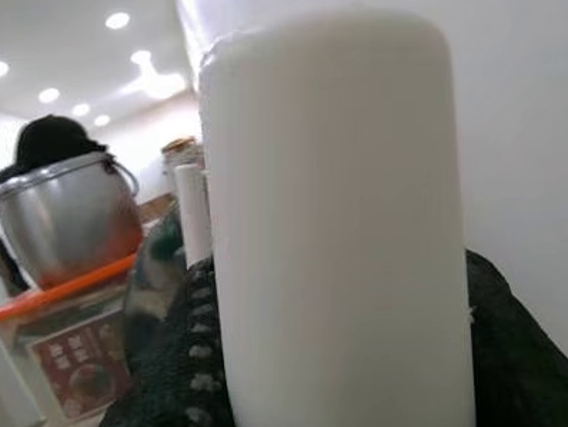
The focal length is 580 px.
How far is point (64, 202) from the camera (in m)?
1.143
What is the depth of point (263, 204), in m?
0.060
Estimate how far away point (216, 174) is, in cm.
6.3
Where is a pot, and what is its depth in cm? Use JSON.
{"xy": [67, 214], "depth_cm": 114.0}
